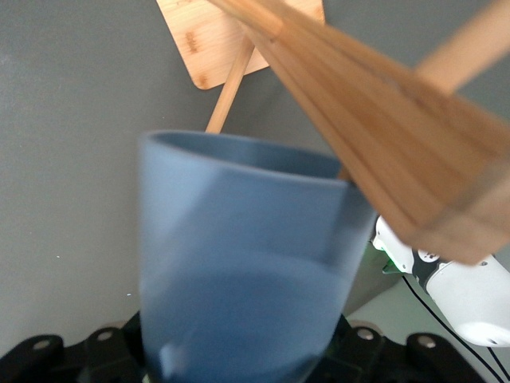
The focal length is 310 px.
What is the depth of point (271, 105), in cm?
40.1
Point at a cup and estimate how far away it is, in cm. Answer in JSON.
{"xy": [239, 271], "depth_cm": 8.6}
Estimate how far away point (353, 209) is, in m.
0.088
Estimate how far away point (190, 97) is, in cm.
37.4
